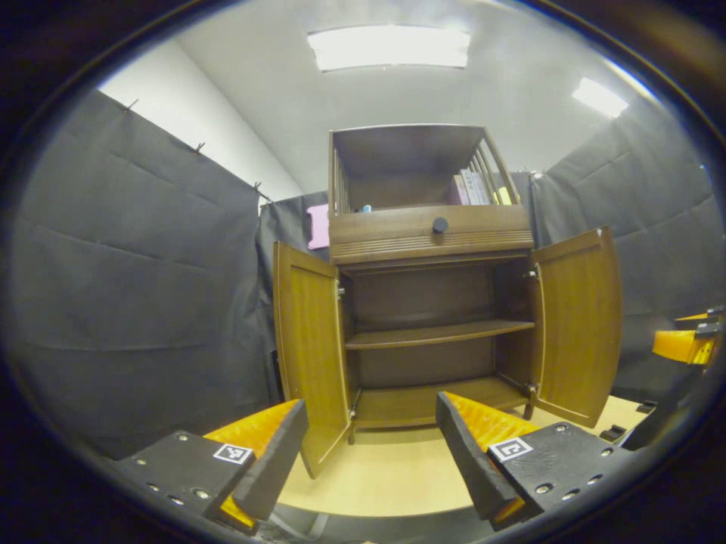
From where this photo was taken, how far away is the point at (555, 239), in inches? It's about 45.6 in away.
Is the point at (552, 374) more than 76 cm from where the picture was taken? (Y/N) N
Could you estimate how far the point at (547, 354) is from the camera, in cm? Somewhere near 48.3 cm.
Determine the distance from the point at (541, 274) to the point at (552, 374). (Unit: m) That's roughly 0.319 m.
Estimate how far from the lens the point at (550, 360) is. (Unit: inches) It's roughly 18.4 in from the lens.
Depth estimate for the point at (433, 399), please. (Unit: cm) Estimated at 70.9 cm.
